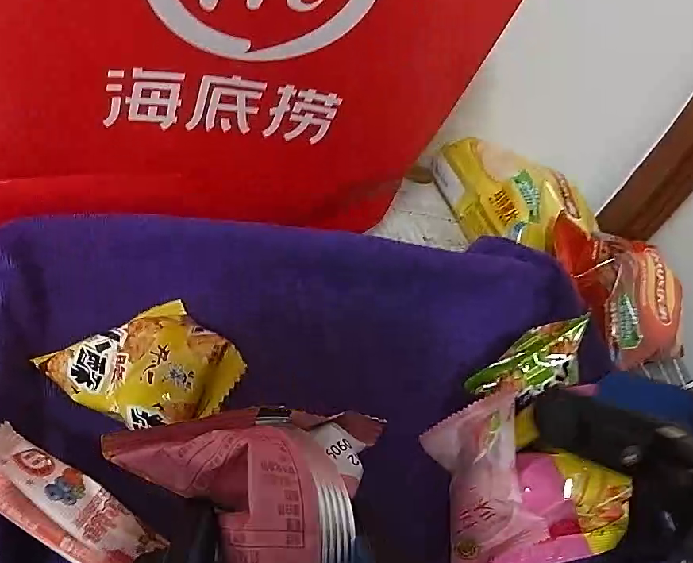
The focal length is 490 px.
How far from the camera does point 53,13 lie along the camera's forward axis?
125mm

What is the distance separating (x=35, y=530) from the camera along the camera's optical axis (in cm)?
10.0

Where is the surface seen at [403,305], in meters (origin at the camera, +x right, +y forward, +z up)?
(0.031, 0.263, -0.012)

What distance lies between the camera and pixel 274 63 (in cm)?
17.6

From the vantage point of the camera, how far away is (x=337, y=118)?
8.22 inches

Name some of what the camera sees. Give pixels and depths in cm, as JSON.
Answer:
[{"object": "dark pink snack packet", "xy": [262, 512], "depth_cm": 9.0}, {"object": "yellow packet", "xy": [143, 365], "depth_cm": 14.2}, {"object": "purple towel", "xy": [325, 314], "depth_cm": 24.1}, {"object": "red bag", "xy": [206, 36], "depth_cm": 15.7}, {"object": "strawberry bar", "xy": [55, 504], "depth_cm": 10.8}]

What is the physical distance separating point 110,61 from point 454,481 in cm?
22.0

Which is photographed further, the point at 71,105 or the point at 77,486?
the point at 71,105

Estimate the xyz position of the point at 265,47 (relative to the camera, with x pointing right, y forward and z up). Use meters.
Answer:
(-0.027, 0.169, 0.090)

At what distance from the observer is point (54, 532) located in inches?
4.06

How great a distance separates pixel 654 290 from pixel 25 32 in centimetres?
44.0

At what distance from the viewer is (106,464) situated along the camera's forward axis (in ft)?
0.494

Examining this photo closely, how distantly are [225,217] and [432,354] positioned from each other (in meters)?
0.128

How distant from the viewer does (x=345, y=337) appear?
239mm

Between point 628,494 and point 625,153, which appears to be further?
point 625,153

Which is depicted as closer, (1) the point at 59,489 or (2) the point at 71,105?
(1) the point at 59,489

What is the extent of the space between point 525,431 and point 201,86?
0.663ft

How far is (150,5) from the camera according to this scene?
0.139m
